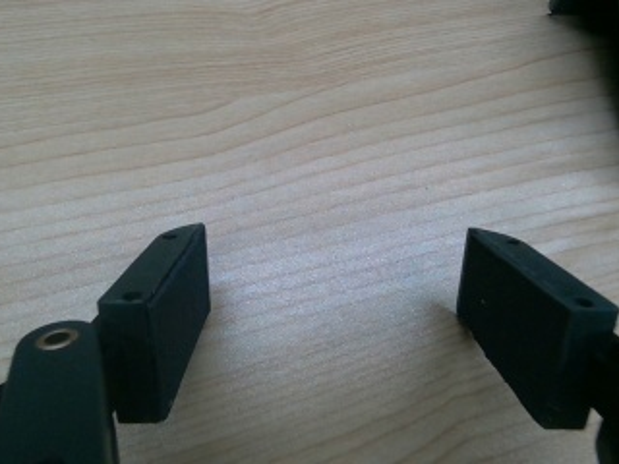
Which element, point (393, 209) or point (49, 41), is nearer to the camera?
point (393, 209)

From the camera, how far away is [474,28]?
0.172 m

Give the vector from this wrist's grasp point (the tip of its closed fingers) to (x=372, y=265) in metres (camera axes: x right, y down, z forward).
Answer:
(0.011, 0.003, 0.003)

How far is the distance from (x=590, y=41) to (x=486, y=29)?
0.137ft

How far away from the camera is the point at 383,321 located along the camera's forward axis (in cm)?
10.8

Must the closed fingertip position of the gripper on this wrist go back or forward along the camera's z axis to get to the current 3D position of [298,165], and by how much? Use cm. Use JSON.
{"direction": "forward", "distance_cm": 1.8}

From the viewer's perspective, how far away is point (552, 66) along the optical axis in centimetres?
16.3

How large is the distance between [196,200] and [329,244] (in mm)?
41

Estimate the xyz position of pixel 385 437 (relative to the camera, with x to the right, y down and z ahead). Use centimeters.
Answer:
(1.7, 4.6, 9.4)

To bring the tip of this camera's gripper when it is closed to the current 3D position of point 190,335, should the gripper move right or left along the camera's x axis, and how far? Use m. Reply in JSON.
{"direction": "left", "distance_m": 0.029}

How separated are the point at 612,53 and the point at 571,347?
0.159 metres

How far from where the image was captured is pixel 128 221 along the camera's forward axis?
117mm

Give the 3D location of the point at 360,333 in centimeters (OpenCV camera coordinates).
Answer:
(1.3, 2.5, 10.6)

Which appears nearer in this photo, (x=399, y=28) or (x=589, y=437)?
(x=589, y=437)

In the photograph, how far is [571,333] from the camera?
0.063m

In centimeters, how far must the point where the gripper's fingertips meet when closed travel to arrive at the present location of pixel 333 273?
0.5

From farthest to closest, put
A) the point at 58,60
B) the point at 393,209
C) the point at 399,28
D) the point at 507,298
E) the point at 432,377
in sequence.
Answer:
the point at 399,28
the point at 58,60
the point at 393,209
the point at 432,377
the point at 507,298

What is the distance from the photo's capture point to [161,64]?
14.9 centimetres

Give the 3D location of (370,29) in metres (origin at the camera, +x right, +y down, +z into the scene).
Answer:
(0.024, -0.080, 0.167)

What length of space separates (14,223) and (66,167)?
2.2cm

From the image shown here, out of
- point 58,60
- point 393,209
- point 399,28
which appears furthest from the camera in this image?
point 399,28

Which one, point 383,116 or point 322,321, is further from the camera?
point 383,116

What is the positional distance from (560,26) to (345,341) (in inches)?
6.44

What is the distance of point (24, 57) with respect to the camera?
0.147m

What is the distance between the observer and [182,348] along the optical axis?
0.246 ft

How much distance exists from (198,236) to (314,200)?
48 millimetres

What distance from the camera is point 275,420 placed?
0.094 meters
